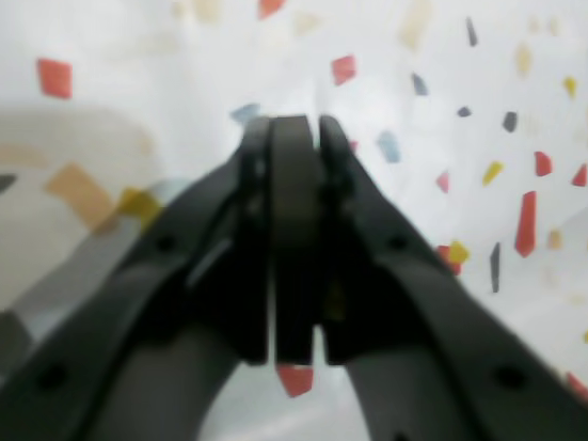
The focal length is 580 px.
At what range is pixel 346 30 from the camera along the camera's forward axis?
0.508 ft

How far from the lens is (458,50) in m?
0.173

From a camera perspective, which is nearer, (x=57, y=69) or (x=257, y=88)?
(x=57, y=69)

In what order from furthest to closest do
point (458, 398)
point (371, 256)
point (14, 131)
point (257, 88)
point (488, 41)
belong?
point (488, 41) > point (257, 88) > point (14, 131) > point (371, 256) > point (458, 398)

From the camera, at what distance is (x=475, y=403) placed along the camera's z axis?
0.202 ft

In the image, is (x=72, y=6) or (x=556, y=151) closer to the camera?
(x=72, y=6)

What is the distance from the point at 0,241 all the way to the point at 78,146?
2.6cm

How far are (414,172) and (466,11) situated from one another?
0.173 ft

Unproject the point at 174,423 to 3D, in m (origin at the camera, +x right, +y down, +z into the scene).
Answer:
(-0.017, 0.029, 0.086)

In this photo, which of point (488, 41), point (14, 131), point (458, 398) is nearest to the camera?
point (458, 398)

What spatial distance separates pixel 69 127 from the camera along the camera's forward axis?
0.125 meters

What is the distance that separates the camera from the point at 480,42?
0.176 meters

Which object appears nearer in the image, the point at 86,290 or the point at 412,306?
the point at 412,306

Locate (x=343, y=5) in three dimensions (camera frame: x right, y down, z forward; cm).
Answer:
(1.3, -5.8, 15.4)

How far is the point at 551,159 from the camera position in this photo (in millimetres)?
194

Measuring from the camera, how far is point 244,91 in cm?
14.3

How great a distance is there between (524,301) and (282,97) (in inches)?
4.21

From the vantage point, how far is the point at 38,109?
12.2 centimetres

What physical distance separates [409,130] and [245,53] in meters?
0.054

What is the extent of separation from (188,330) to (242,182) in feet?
0.091

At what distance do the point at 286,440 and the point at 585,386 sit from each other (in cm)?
10.3

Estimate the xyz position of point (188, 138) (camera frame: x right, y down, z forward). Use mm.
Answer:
(-25, -20, 137)

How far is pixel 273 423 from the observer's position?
150 millimetres
